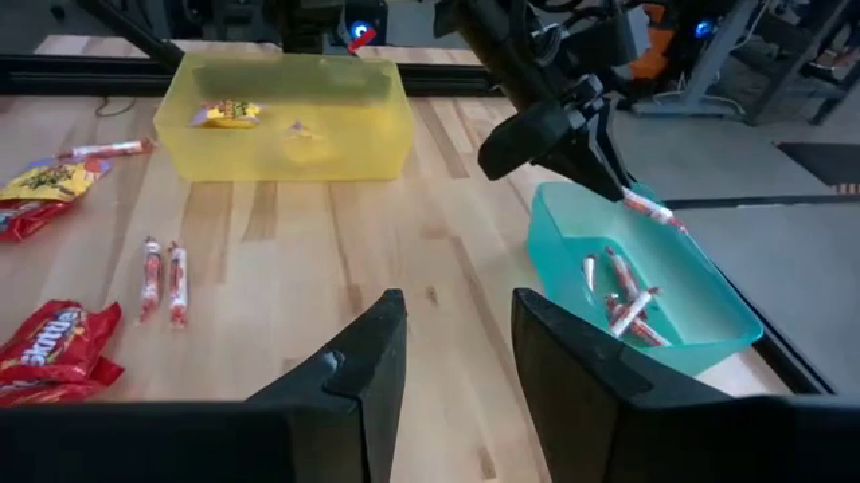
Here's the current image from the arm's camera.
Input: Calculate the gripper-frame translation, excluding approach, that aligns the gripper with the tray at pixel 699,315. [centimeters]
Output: 22.5 cm to the right and 13.9 cm down
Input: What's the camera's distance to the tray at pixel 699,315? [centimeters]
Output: 37.8 cm
